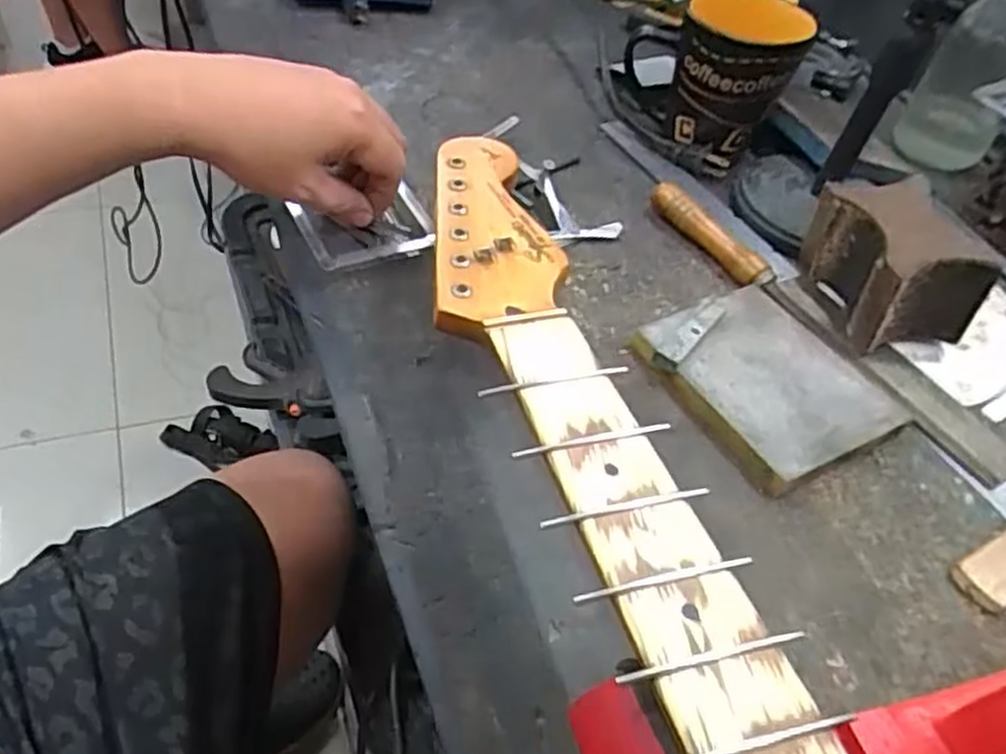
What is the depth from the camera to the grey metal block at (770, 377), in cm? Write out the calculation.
Edges: (631, 340), (909, 420)
Real span parallel to the image plane ≈ 16.4 cm
Span in pixels = √((909 − 631)² + (420 − 340)²) = 289 px
Focal length ≈ 780 px
Depth = focal length × real span / span in pixels = 780 × 16.4 / 289 = 44.3 cm
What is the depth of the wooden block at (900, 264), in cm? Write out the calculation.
Edges: (798, 261), (1000, 261)
Real span parallel to the image plane ≈ 12.2 cm
Span in pixels = 1000 − 798 = 202 px
Depth = focal length × real span / span in pixels = 780 × 12.2 / 202 = 47.1 cm
